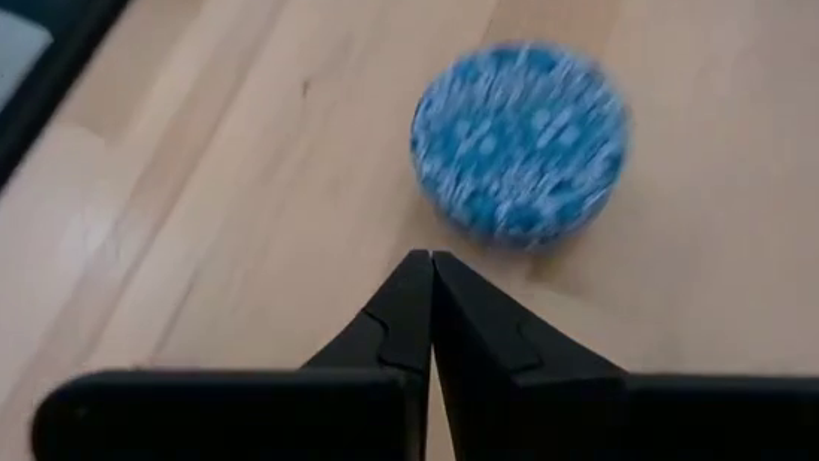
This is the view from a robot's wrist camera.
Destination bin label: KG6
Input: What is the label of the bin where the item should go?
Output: The item should go in the bin labelled KG6.
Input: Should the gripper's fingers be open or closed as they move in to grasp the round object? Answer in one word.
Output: Open
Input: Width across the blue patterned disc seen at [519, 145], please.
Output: about 6.1 cm
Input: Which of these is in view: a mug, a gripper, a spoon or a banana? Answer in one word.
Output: Gripper
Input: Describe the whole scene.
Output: A round blue item with a mottled white pattern rests on a light wooden surface. Black gripper fingers come in from the bottom of the view, and a dark edge with something pale beyond it shows in the upper left corner. The picture is somewhat blurry.
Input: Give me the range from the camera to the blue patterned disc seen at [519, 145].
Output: about 13.7 cm
